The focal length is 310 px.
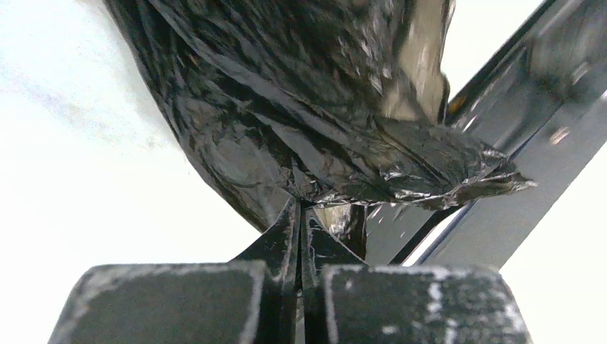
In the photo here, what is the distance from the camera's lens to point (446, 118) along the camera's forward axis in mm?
275

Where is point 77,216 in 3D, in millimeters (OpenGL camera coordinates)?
(-176, -33, -236)

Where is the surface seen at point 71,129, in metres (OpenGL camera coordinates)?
(-0.182, 0.034, -0.238)

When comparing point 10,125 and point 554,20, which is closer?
point 10,125

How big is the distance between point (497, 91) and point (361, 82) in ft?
0.467

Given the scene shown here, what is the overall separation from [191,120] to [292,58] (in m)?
0.087

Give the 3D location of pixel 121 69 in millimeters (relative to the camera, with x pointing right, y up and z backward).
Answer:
(-147, 83, -245)

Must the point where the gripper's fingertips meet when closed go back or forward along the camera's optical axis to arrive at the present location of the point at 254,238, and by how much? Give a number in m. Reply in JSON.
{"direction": "forward", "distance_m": 0.102}

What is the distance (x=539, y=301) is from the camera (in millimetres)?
274

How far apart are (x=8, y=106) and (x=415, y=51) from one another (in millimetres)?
324

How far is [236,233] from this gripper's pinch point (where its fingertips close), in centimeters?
11.8

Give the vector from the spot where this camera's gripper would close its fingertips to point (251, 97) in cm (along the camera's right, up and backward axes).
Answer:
(-3.4, 6.8, -5.7)

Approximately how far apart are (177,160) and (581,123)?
36.7cm

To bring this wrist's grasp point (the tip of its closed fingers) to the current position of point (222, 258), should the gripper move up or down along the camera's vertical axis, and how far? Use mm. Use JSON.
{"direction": "down", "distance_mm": 51}

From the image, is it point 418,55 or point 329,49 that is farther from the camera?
point 418,55

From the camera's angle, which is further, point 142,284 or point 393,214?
point 393,214

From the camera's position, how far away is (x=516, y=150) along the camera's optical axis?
279 mm

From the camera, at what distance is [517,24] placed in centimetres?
28.7

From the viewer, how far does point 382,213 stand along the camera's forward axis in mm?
263

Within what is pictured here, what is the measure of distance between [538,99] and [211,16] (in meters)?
0.297

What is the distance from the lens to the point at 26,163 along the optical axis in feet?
0.766

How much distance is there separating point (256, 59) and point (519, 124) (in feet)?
0.794

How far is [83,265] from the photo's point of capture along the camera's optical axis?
0.771 ft

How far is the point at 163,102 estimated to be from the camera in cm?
23.1

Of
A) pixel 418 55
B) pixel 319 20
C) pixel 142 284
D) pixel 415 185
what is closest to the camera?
pixel 142 284

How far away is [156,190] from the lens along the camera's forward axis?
0.244 m

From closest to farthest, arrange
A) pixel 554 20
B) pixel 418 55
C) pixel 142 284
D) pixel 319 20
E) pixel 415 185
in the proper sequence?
pixel 142 284 → pixel 415 185 → pixel 319 20 → pixel 418 55 → pixel 554 20
